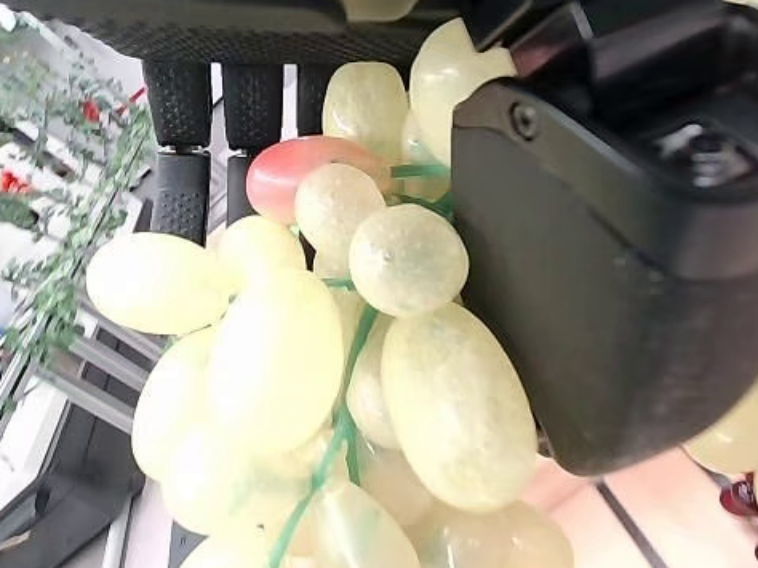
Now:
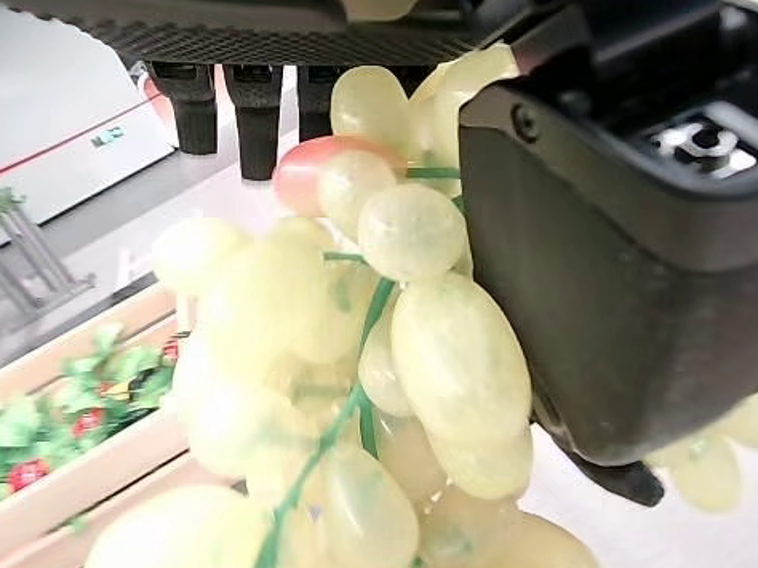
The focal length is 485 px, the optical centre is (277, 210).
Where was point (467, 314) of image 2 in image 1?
moved
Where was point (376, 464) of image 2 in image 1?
moved
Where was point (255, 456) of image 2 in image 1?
moved
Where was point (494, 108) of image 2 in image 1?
on the gripper
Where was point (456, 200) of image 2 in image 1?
moved
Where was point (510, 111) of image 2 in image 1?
on the gripper
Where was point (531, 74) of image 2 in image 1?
on the gripper
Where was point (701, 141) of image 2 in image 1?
on the gripper
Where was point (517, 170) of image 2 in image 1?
on the gripper
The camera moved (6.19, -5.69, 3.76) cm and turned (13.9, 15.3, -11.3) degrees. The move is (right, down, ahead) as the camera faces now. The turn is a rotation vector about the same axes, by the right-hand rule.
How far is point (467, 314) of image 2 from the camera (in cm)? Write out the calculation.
Same point in image 1: it moved, so can't triangulate
Depth by eye ≈ 7.6 cm
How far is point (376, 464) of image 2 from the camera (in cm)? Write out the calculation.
Same point in image 1: it moved, so can't triangulate
Depth by eye ≈ 8.8 cm
